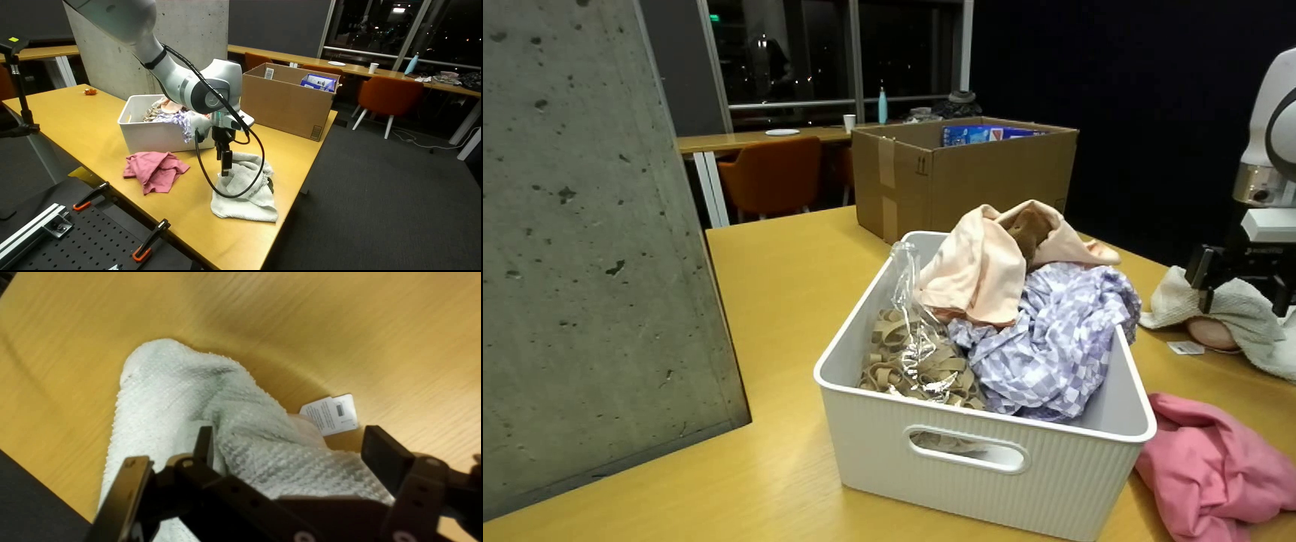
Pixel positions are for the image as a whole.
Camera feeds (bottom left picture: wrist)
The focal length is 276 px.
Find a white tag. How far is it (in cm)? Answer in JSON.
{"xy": [333, 415], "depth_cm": 24.0}
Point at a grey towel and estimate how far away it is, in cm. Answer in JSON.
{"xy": [162, 403], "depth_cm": 24.0}
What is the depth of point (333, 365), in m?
0.229
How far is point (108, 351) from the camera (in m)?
0.242
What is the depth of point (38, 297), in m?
0.233
